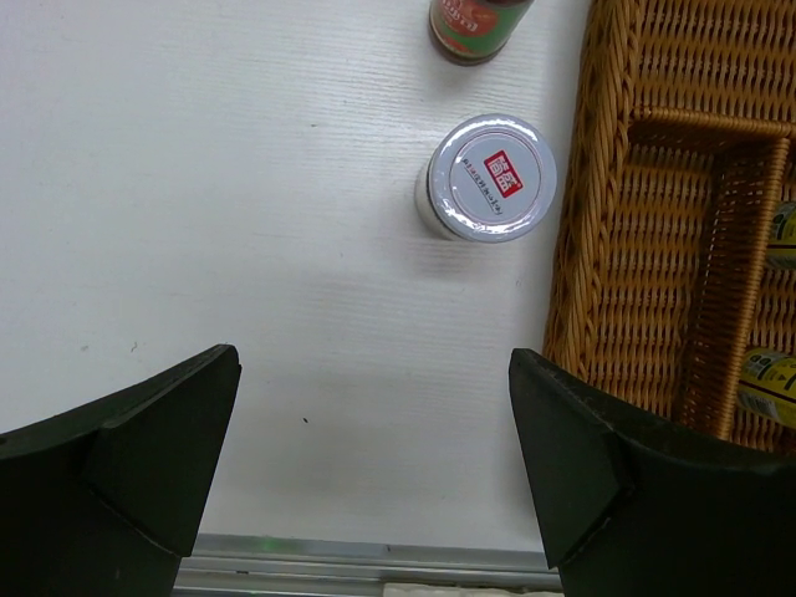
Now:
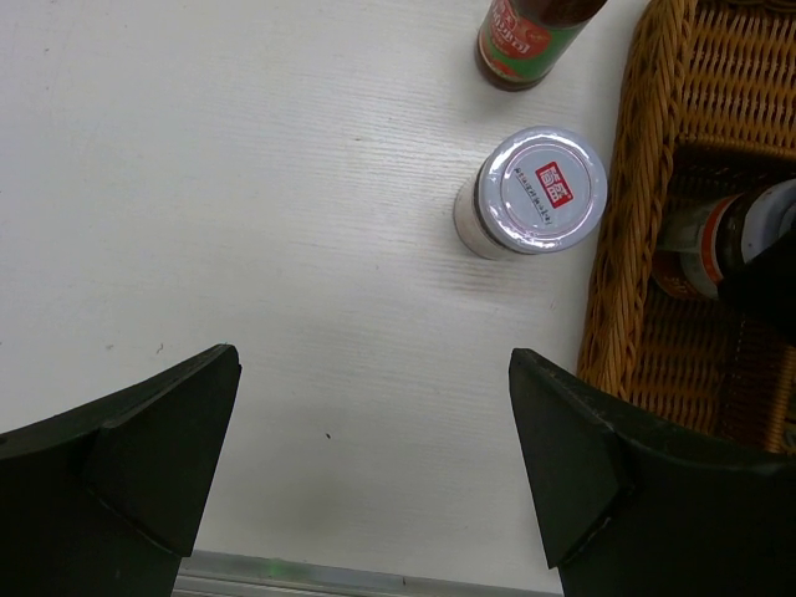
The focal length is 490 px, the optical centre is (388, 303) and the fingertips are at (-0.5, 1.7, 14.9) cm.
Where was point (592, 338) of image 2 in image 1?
[556, 315]
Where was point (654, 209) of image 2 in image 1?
[610, 188]
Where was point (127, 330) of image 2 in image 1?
[100, 331]
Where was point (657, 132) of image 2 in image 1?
[611, 108]
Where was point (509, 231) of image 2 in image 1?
[461, 222]
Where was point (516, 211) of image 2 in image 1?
[466, 202]
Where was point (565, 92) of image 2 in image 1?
[523, 63]
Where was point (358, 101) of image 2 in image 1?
[311, 85]
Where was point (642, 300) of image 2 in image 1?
[600, 278]
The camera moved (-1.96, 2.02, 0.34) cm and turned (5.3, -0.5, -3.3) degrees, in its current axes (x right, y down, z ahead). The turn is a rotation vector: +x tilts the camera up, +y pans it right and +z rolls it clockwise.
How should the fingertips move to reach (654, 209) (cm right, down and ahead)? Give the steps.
In image 1: (610, 188)
Lens distortion: small
With the camera's turn undone = (610, 188) rotated by (-5.3, 0.5, 3.3) degrees = (616, 247)
Disparity in x = 616 − 654 = -38 px
Pixels from centre = 616 − 388 = 228 px
Depth = (focal length × move right − pixels from centre × move ahead) / disparity = (490 × (-1.96) − 228 × 0.34) / (-38) = (-960.4 − 77.52) / (-38) = -1037.92 / (-38) = 27.3 cm
Right of the camera ≈ 15.0 cm
Down from the camera ≈ -5.3 cm
From the fingertips = (right, down, depth) − fingertips = (15.0, -5.3, 27.3) − (-0.5, 1.7, 14.9) = (15.5, -7.0, 12.4) cm
Between the fingers? no
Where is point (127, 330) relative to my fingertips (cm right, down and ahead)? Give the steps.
In image 1: (100, 331)
Lens distortion: small
With the camera's turn undone = (100, 331) rotated by (-5.3, 0.5, 3.3) degrees = (101, 360)
Disparity in y = 360 − 330 = 30 px
Pixels from centre = 360 − 303 = 57 px
Depth = (focal length × move down − pixels from centre × move ahead) / disparity = (490 × 2.02 − 57 × 0.34) / 30 = (989.8 − 19.38) / 30 = 970.42 / 30 = 32.3 cm
Right of the camera = (x − centre x) × depth / focal length = (127 − 388) × 32.3 / 490 = -17.2 cm
Down from the camera = (y − centre y) × depth / focal length = (330 − 303) × 32.3 / 490 = 1.8 cm
From the fingertips = (right, down, depth) − fingertips = (-17.2, 1.8, 32.3) − (-0.5, 1.7, 14.9) = (-16.7, 0.1, 17.4) cm
Between the fingers? no
